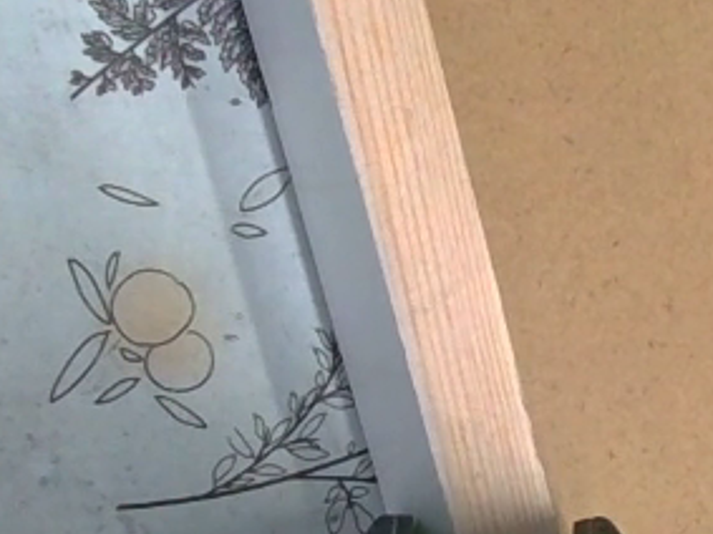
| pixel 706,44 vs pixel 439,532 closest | pixel 439,532 |
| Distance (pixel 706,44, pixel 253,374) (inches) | 3.5 |
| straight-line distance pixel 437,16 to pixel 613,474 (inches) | 2.8 |
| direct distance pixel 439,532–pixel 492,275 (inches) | 1.3 |
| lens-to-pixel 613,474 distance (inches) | 6.2 |
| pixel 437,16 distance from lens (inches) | 6.0 |
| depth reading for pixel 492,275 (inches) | 5.5 |
